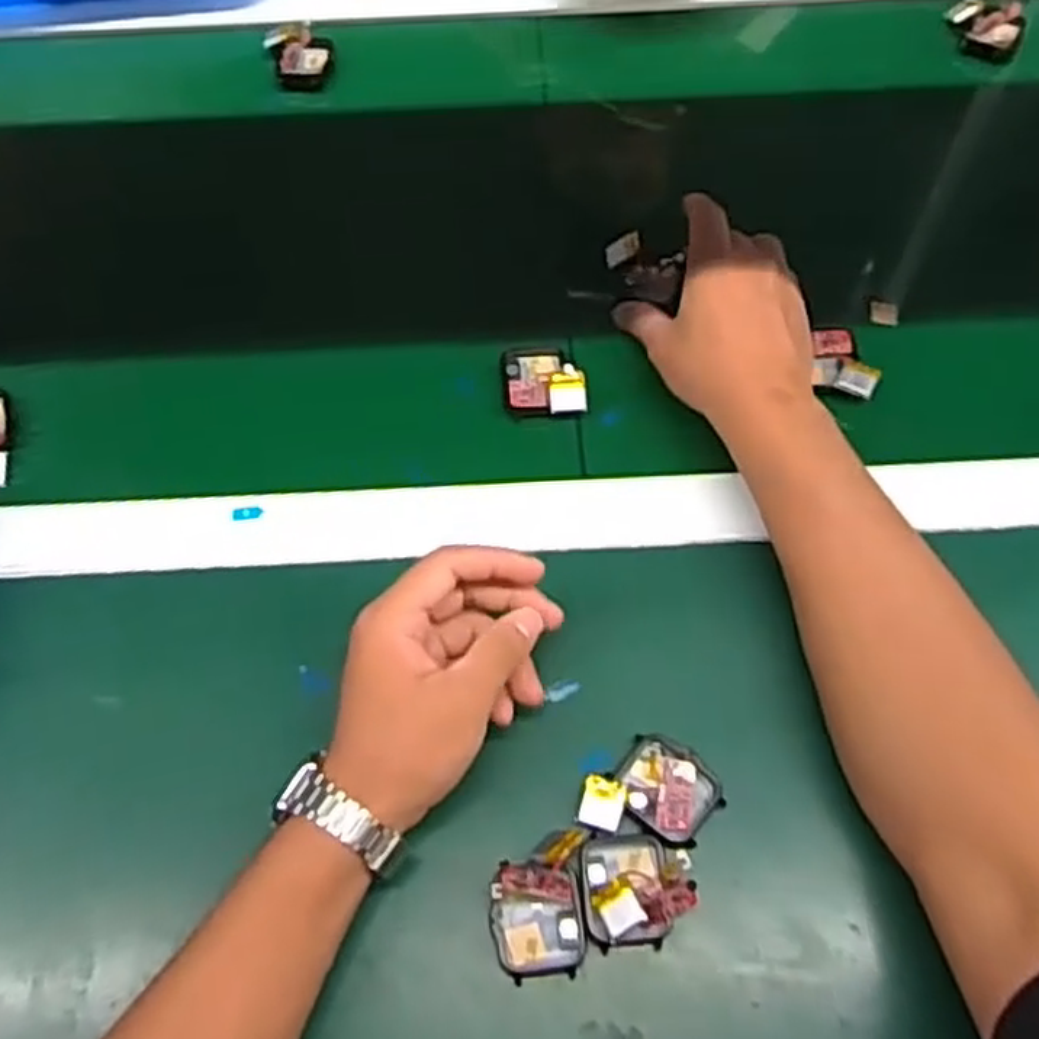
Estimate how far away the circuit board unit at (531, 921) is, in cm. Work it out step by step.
Endpoints: (534, 859), (534, 976)
Actual span ≈ 5.0 cm
Span in pixels = 976 - 859 = 117 px
Focal length ≈ 1000 px
Distance from the camera = focal length * actual span / span in pixels = 1000 * 5.0 / 117 = 42.7 cm
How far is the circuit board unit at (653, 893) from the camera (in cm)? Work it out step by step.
Endpoints: (582, 893), (697, 893)
Actual span ≈ 5.0 cm
Span in pixels = 697 - 582 = 115 px
Distance from the camera = focal length * actual span / span in pixels = 1000 * 5.0 / 115 = 43.5 cm
